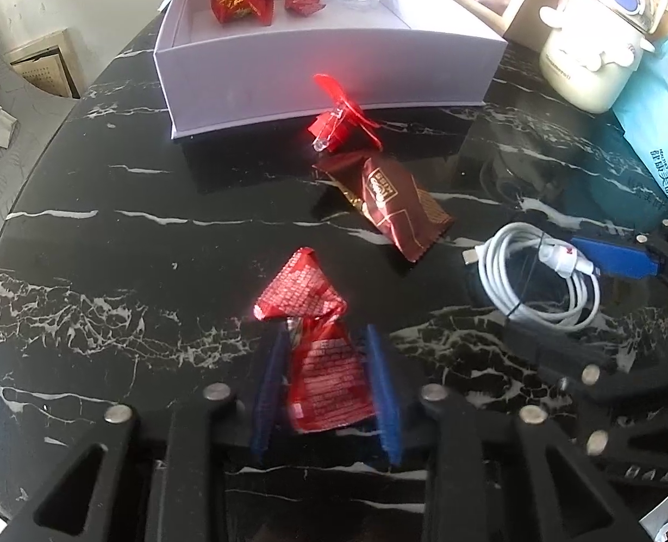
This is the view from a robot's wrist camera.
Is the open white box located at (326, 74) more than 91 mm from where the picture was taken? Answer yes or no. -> yes
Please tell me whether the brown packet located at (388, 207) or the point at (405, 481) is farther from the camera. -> the brown packet located at (388, 207)
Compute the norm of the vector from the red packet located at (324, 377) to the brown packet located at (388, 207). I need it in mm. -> 78 mm
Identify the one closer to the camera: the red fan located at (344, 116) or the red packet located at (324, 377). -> the red packet
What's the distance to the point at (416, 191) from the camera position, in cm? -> 15.6 cm
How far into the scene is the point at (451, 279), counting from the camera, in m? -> 0.149 m
